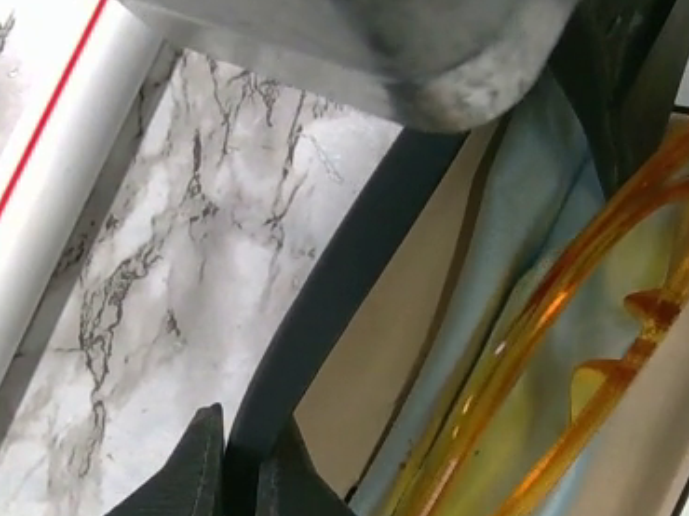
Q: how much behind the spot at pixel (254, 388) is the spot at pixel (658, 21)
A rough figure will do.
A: 4 centimetres
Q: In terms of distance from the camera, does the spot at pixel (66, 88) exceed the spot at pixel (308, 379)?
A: yes
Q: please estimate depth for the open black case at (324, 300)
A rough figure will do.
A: 12 centimetres
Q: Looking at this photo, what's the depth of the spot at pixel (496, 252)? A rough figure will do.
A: 18 centimetres
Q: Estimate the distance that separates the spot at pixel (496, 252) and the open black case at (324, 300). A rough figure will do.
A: 7 centimetres
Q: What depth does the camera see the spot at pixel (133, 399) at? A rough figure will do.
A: 19 centimetres
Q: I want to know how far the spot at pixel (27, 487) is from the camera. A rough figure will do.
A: 19 centimetres
